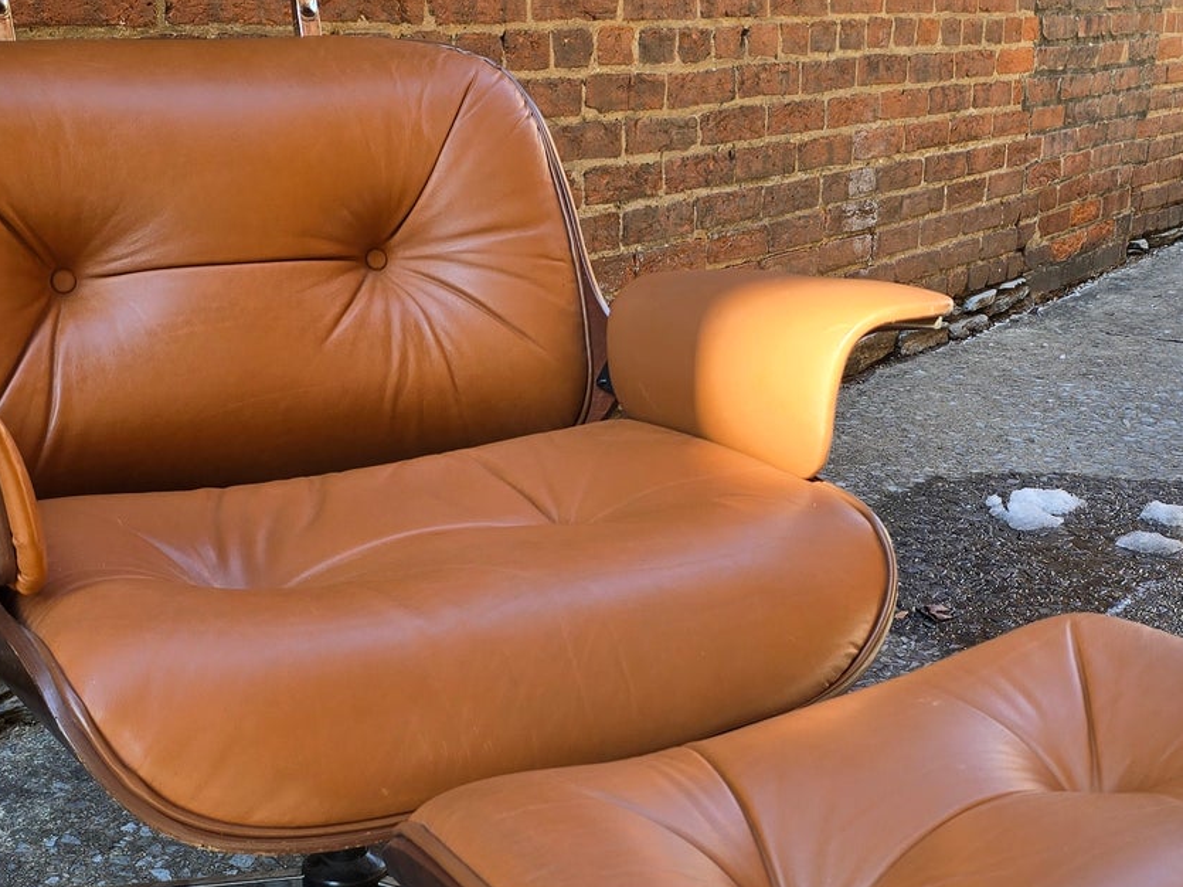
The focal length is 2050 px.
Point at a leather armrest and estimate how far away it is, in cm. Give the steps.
Location: (750, 353)
Edge pixels: (611, 367), (944, 315)
Size in the image = sqrt((944 - 611)**2 + (367 - 315)**2) = 337 px
Physical size ~ 26.8 cm
Depth = focal length * physical size / size in the image = 2050 * 26.8 / 337 = 163.0 cm
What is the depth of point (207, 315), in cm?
172.3
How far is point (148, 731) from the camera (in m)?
1.21
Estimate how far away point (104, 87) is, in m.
1.70
